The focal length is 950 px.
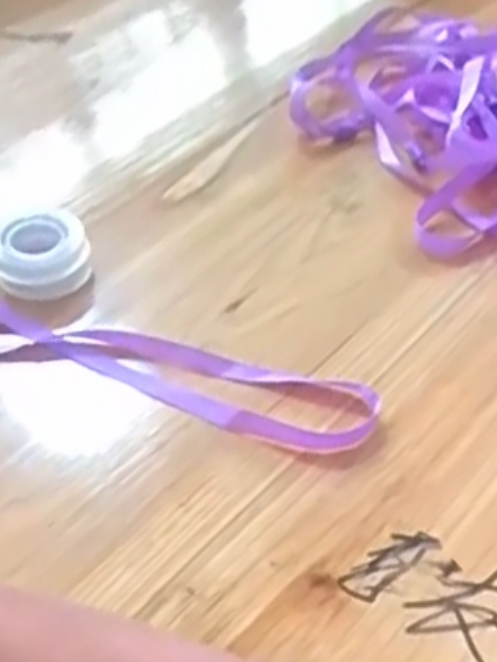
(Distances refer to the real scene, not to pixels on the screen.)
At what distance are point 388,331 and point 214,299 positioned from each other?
0.275 ft

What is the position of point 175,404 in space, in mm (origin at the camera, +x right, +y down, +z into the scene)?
(-32, 32, 412)

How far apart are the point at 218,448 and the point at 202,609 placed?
0.076m

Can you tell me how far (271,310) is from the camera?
46.0cm

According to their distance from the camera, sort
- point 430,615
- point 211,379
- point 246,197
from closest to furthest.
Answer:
1. point 430,615
2. point 211,379
3. point 246,197

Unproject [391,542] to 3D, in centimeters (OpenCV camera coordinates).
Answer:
(5.5, 8.1, 36.4)

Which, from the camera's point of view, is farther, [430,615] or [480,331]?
[480,331]

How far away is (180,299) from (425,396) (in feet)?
0.410

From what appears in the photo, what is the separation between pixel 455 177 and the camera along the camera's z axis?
515mm

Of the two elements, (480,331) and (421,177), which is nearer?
(480,331)

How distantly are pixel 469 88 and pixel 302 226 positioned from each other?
0.129 meters

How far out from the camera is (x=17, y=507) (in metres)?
0.373

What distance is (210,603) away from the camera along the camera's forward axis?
1.126 feet

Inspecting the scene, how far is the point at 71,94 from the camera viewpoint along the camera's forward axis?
2.092ft

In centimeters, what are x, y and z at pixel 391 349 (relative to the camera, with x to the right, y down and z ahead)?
(6.5, 0.9, 44.2)

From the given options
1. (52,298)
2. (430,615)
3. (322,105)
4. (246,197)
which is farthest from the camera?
(322,105)

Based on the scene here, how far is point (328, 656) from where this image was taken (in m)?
0.327

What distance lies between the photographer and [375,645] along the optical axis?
13.07 inches

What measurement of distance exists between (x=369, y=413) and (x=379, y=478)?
0.108 ft

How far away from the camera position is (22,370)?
1.397 ft

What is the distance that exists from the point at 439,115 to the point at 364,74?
7.2 cm

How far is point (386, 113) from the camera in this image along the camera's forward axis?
579 millimetres
